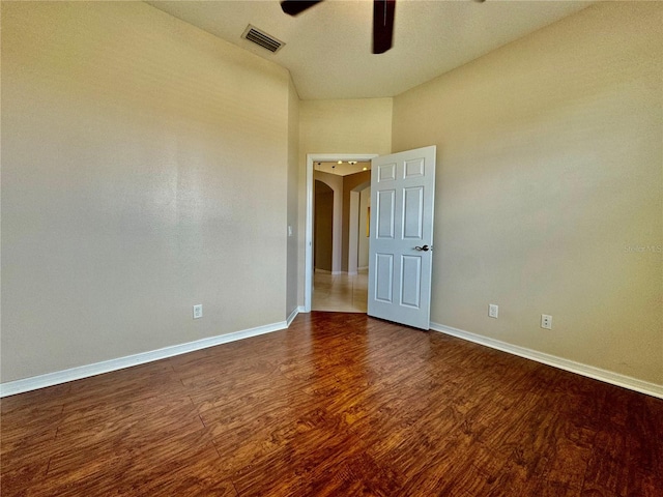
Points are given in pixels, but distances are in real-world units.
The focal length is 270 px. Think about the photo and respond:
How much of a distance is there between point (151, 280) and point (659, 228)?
368cm

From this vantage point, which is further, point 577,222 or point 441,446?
point 577,222

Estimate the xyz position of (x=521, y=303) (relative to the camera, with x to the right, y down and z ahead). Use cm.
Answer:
(171, 50, 241)

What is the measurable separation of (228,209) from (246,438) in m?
1.87

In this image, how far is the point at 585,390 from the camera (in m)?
1.84

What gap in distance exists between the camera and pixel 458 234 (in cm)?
287

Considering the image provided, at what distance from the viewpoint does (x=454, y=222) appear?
2898 mm

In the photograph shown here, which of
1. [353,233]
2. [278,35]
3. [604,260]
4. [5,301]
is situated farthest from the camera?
[353,233]

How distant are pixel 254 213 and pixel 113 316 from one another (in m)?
1.41

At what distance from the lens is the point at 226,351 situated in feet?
7.87

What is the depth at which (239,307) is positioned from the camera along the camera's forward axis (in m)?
2.68

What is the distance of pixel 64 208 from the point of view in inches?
70.9

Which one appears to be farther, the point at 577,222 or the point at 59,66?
the point at 577,222

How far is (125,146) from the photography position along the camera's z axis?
2.00m

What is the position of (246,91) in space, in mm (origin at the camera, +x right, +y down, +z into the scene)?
(-831, -1527, 2602)

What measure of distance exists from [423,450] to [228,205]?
7.71 ft

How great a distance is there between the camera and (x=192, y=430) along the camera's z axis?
142 cm

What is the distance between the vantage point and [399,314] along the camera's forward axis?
10.5 feet

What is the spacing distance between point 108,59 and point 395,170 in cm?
273

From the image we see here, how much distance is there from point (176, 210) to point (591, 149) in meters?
3.30

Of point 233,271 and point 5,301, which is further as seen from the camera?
point 233,271

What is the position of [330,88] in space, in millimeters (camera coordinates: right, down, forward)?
(-6, -1947, 3254)

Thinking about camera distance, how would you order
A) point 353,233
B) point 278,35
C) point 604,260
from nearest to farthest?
point 604,260, point 278,35, point 353,233
